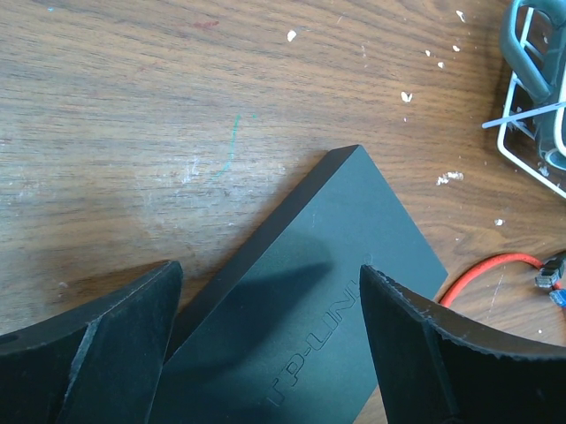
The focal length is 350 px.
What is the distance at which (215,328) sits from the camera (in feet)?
0.45

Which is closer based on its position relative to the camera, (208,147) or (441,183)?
(208,147)

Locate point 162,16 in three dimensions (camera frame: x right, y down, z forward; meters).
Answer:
(-0.054, -0.085, 0.145)

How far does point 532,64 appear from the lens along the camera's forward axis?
221mm

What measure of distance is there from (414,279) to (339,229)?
59 millimetres

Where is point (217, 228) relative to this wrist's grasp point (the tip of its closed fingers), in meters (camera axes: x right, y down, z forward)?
(-0.025, -0.018, 0.012)

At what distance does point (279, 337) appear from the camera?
0.15 meters

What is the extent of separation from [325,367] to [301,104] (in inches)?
5.17

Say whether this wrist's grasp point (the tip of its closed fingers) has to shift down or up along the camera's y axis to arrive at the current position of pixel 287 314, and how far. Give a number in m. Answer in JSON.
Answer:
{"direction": "down", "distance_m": 0.020}

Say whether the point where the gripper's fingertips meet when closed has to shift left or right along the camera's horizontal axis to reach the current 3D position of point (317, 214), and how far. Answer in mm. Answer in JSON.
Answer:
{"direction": "right", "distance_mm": 21}

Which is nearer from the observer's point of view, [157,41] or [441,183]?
[157,41]

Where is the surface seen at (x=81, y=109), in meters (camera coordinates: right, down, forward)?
(-0.080, -0.041, 0.133)

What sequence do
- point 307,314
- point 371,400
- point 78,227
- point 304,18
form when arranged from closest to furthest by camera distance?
point 78,227 → point 307,314 → point 304,18 → point 371,400

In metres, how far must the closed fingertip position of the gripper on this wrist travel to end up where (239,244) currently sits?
0.03

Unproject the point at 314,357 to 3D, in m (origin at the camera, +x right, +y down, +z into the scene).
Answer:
(0.012, 0.066, 0.159)

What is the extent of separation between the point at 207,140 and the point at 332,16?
100 mm

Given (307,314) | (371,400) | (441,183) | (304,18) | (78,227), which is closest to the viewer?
(78,227)

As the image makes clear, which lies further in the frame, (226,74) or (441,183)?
(441,183)

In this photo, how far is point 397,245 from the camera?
0.18 meters

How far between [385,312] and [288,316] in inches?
2.09

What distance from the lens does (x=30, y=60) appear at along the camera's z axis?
12.4 cm

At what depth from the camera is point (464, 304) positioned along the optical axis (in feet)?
0.82

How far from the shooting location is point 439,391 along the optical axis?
0.07 m

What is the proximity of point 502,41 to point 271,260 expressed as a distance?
0.22m

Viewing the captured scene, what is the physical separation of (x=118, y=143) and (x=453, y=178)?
0.21m

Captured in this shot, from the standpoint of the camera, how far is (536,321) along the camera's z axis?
0.989ft

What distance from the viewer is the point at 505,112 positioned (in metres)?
0.24
